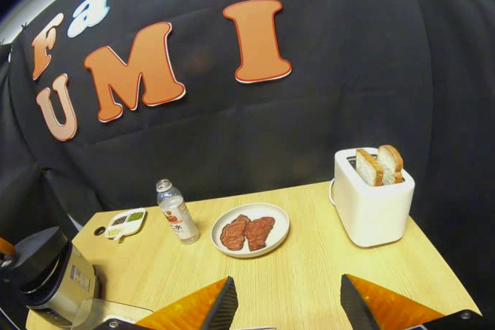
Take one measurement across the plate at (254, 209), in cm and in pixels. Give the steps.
Physical span: about 20.2 cm
Opposite edges: (211, 240), (289, 220)
Span in pixels = sqrt((289 - 211)^2 + (240 - 220)^2) = 81 px
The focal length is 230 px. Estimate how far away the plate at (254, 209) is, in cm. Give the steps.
Depth = focal length * physical span / span in pixels = 230 * 20.2 / 81 = 57.4 cm
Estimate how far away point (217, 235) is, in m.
0.551
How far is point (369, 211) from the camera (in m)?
0.390
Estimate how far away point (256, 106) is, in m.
0.660
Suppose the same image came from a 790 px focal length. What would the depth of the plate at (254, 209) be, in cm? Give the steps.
Depth = focal length * physical span / span in pixels = 790 * 20.2 / 81 = 197.0 cm
